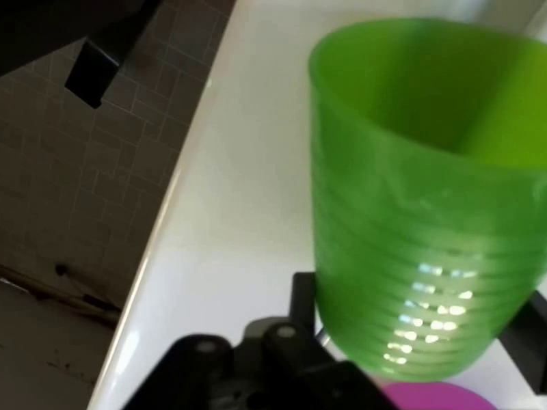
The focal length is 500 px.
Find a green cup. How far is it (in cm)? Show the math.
Location: (478, 134)
Endpoints: (478, 28), (485, 349)
Span in pixels = √((485 − 478)² + (349 − 28)²) = 321 px
True span ≈ 8.8 cm
Depth = focal length × true span ÷ span in pixels = 500 × 8.8 ÷ 321 = 13.7 cm
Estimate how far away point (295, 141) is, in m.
0.170
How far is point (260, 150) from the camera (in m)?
0.174
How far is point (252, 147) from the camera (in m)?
0.174
